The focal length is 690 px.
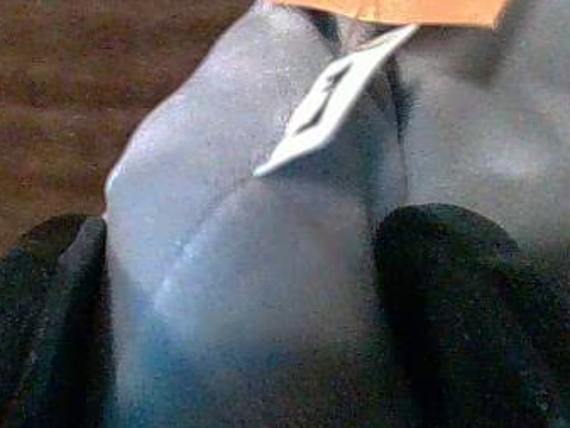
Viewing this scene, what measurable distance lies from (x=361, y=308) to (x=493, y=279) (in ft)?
0.07

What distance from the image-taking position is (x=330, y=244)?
0.09m

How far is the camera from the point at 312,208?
91mm

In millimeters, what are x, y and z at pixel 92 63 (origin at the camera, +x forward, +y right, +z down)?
(353, -102, -80)

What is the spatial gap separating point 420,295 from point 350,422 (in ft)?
0.06

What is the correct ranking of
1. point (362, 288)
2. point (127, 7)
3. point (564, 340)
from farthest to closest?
point (127, 7), point (362, 288), point (564, 340)

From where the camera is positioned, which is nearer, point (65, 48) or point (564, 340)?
point (564, 340)

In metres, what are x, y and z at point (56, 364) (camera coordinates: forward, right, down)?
(0.068, -0.023, 0.015)

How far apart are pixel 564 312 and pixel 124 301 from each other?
0.158ft

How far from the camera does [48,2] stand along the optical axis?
0.33 metres

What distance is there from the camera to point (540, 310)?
0.238ft

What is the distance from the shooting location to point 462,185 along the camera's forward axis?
11.4 cm

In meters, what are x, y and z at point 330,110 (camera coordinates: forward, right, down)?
(0.096, 0.006, -0.014)

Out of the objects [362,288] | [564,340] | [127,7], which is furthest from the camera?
[127,7]

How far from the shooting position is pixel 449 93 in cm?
11.6

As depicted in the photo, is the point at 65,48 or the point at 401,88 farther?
the point at 65,48

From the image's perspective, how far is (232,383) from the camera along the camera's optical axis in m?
0.08

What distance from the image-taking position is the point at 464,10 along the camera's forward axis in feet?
0.35

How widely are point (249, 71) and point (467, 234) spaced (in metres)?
0.05

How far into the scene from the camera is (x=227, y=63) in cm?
12.1

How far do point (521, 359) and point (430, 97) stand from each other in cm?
5.9

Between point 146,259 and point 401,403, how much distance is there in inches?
1.49
